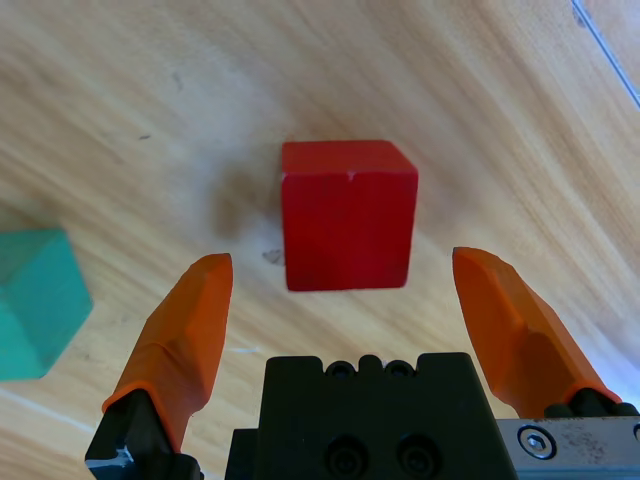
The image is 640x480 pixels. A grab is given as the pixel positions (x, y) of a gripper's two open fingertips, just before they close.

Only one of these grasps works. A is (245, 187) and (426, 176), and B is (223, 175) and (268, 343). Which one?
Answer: A

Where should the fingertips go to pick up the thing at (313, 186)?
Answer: [[244, 207], [427, 194]]

